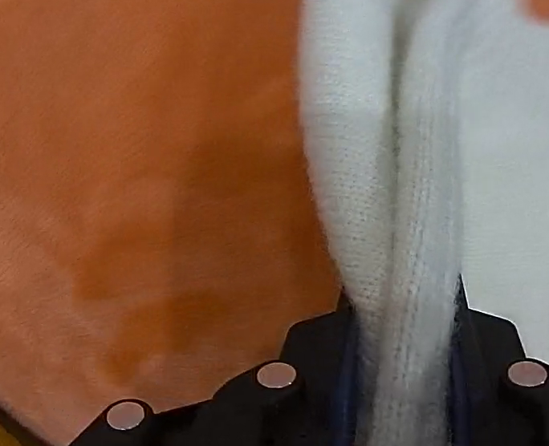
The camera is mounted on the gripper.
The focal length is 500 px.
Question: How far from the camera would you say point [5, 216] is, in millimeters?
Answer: 152

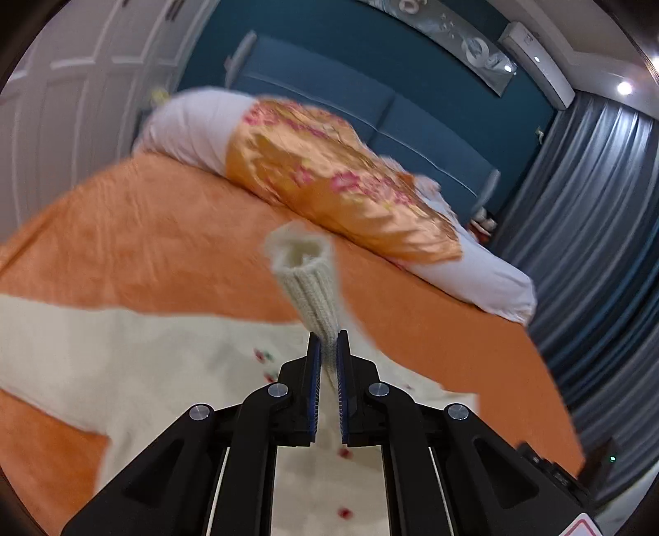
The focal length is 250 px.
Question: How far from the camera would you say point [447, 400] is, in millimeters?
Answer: 373

